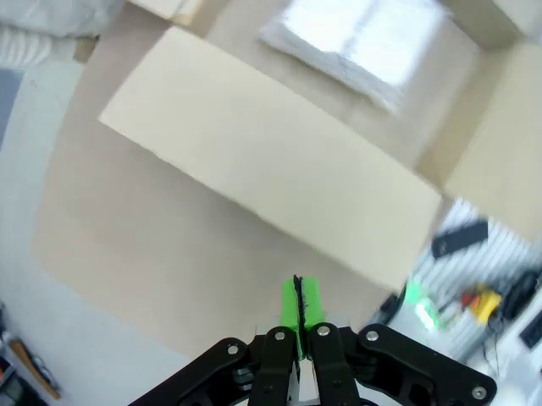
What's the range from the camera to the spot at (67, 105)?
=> About 119.8 centimetres.
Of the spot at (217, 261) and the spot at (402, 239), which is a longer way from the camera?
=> The spot at (217, 261).
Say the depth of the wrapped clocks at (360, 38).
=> About 29.4 centimetres.
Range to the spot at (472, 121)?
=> About 31.4 centimetres.
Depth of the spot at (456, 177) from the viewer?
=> About 30.5 centimetres.
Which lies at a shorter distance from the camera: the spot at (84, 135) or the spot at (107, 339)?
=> The spot at (84, 135).
